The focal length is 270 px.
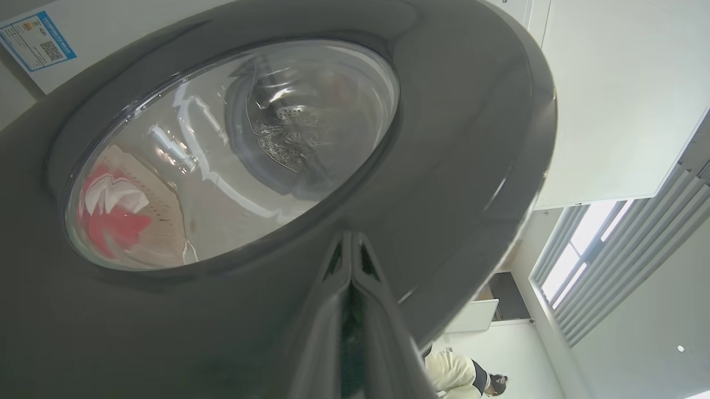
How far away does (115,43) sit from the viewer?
0.32 metres

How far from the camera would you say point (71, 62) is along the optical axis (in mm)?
323

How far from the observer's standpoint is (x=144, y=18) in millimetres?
306

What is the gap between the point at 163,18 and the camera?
0.31 meters
